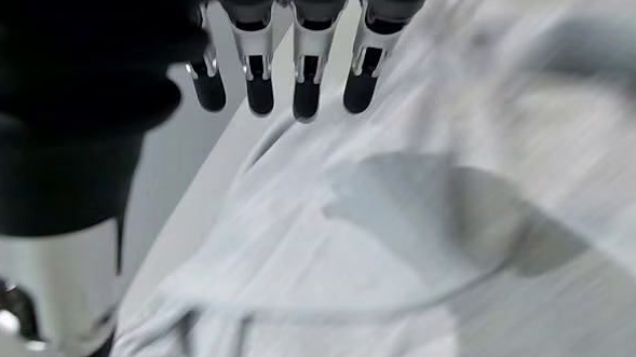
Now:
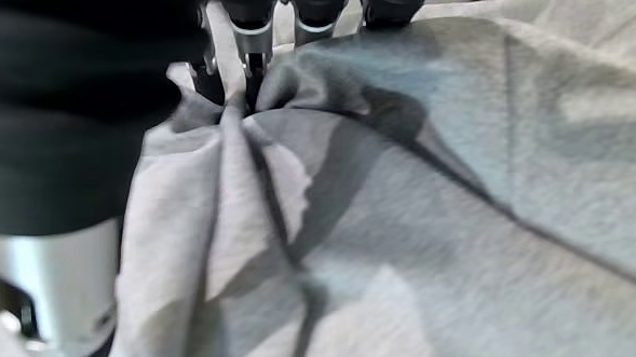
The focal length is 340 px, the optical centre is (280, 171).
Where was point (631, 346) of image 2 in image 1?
out of view
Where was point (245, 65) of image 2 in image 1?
on the gripper
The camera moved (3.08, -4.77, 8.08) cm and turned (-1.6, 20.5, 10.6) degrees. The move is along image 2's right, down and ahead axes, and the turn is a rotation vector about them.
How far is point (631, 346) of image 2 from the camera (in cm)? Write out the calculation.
Match in image 1: out of view, so can't triangulate
Estimated depth ≈ 9.1 cm
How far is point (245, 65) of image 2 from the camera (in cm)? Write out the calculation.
Match in image 1: it moves with the camera, so can't triangulate
Estimated depth ≈ 12.5 cm
